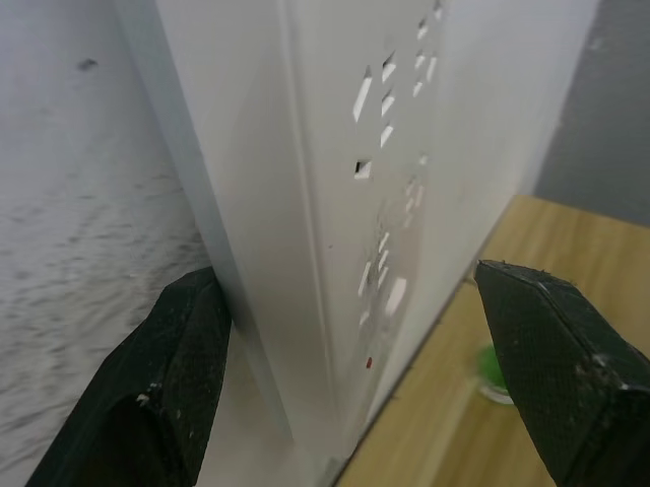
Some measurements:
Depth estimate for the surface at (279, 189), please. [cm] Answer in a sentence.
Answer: I'd estimate 6.6 cm.
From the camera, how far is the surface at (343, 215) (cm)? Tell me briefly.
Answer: Approximately 8.6 cm.
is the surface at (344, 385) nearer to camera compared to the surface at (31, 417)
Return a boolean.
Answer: false
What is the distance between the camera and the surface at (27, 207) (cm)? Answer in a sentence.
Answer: It's roughly 6.7 cm from the lens.
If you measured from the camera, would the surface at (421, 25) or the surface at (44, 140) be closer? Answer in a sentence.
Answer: The surface at (44, 140) is in front.
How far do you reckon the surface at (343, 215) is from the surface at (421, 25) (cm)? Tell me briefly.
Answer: Roughly 5.7 cm in a straight line.
